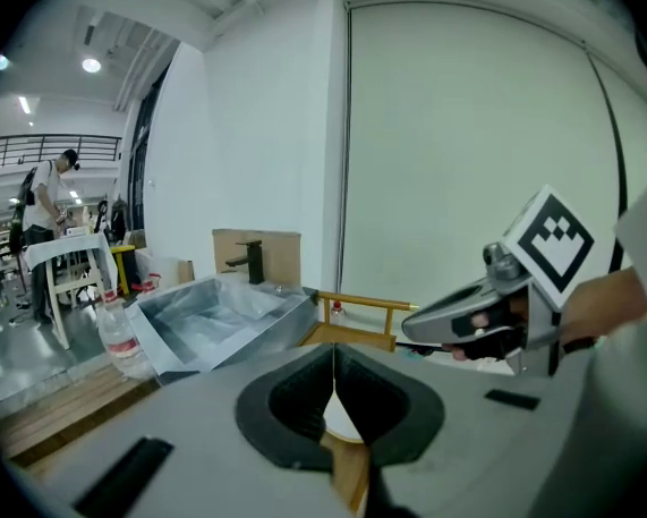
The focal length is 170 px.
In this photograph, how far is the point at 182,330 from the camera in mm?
506

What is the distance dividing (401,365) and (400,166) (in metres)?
0.756

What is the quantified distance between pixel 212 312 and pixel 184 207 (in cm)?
90.6

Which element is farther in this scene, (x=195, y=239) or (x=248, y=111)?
(x=195, y=239)

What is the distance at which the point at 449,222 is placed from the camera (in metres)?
0.586

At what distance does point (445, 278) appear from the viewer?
0.628 metres

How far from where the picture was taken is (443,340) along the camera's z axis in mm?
131

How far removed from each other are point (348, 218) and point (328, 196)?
163mm

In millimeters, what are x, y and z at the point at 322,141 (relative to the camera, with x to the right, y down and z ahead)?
(-7, -429, 546)

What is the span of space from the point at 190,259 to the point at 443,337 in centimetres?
147.0

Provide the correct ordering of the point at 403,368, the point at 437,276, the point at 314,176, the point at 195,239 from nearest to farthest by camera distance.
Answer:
the point at 403,368, the point at 314,176, the point at 437,276, the point at 195,239

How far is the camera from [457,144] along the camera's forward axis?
0.505 metres

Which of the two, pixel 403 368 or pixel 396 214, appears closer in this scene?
pixel 403 368

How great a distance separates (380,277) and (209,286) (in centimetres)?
76.8

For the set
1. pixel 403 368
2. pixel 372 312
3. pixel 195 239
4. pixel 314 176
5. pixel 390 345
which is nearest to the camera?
pixel 403 368

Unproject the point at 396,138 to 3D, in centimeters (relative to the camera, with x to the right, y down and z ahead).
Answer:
(30.5, -51.1, 59.7)

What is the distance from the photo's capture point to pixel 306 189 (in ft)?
1.997

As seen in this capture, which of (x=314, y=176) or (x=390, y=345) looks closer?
(x=390, y=345)

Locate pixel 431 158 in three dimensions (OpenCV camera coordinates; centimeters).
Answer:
(43.7, -41.3, 56.2)

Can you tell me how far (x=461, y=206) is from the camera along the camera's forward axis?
55.4 centimetres

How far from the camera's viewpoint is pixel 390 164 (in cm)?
63.1

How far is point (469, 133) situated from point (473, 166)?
15.0cm

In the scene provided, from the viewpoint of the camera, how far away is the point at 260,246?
656 millimetres
